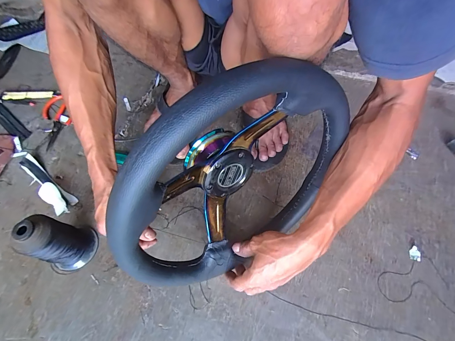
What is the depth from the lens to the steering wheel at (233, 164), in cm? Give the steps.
Opposite edges: (112, 254), (341, 86)
Actual span parallel to the image plane ~ 40.1 cm
Span in the image = sqrt((341 - 112)**2 + (254 - 86)**2) = 284 px
Focal length ~ 240 px
Distance from the camera = focal length * actual span / span in the image = 240 * 40.1 / 284 = 33.9 cm
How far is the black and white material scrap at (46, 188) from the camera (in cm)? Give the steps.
Opposite edges: (14, 156), (68, 208)
Actual span parallel to the image plane ~ 15.6 cm
Span in the image = sqrt((68 - 14)**2 + (208 - 156)**2) = 75 px
Distance from the camera = focal length * actual span / span in the image = 240 * 15.6 / 75 = 49.9 cm
